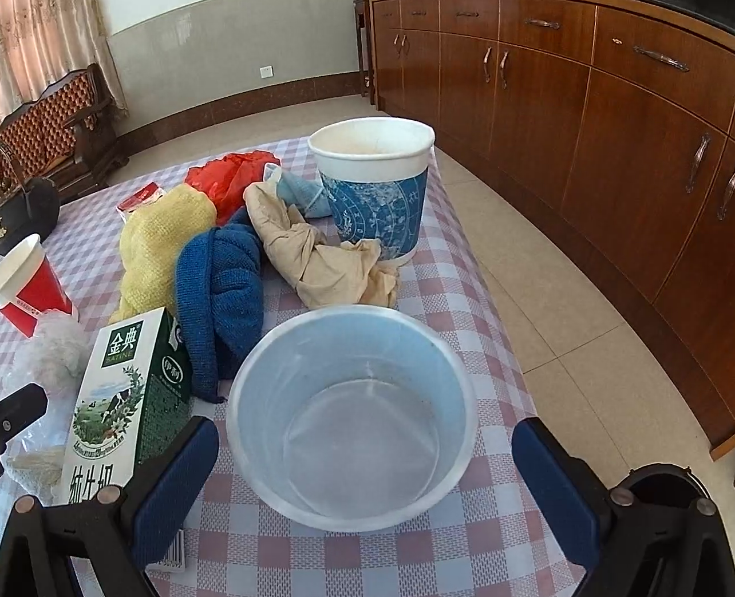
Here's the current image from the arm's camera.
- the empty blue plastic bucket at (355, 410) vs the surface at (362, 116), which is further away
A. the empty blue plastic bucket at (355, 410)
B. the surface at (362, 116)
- B. the surface at (362, 116)
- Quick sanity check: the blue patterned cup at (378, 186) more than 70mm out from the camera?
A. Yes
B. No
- A. Yes
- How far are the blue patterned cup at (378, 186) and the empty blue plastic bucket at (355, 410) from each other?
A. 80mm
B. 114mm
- B. 114mm
